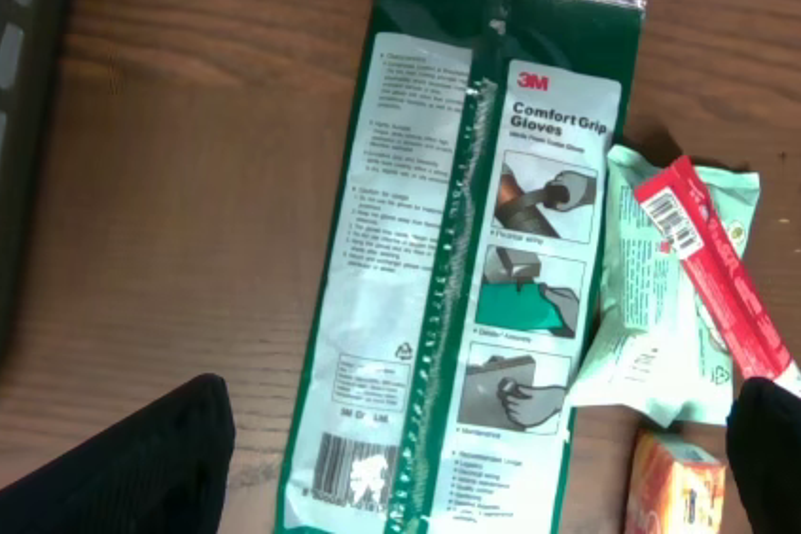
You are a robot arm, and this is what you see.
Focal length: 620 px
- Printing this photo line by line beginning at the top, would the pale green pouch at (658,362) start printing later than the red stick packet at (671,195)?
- yes
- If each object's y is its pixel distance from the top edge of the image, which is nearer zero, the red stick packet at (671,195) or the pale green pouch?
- the red stick packet
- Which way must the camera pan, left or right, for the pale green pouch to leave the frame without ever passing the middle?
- left
